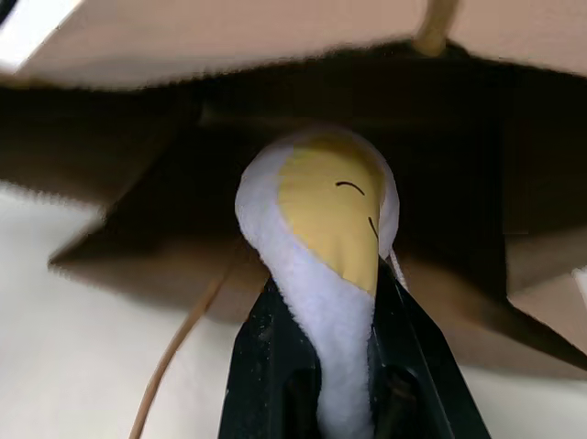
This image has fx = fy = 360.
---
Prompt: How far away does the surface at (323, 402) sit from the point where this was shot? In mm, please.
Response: Its depth is about 58 millimeters.

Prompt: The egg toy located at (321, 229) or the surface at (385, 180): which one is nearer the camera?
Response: The egg toy located at (321, 229), it seems.

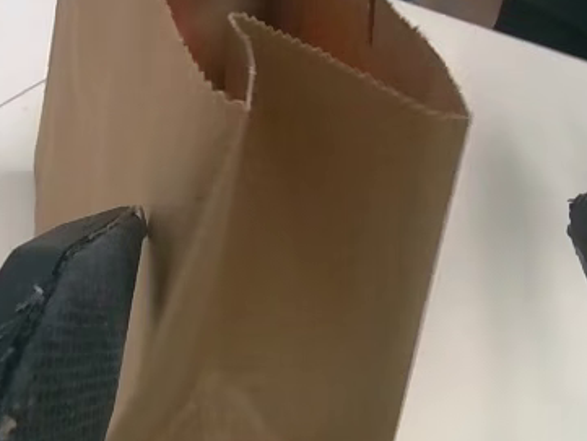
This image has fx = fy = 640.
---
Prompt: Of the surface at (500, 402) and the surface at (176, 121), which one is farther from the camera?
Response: The surface at (500, 402).

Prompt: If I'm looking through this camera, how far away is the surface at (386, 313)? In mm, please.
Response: Roughly 110 millimeters.

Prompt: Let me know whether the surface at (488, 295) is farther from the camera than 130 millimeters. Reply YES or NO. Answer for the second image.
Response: YES

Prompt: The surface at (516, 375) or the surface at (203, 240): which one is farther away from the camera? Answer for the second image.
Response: Farther: the surface at (516, 375)

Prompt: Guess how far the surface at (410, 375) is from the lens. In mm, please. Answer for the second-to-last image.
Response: That's 56 millimeters.

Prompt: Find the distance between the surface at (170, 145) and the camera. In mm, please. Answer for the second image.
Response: 94 millimeters or so.

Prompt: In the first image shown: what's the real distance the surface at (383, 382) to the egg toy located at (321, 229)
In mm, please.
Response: Roughly 26 millimeters in a straight line.

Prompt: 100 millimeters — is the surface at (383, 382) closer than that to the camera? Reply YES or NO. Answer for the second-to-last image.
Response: YES

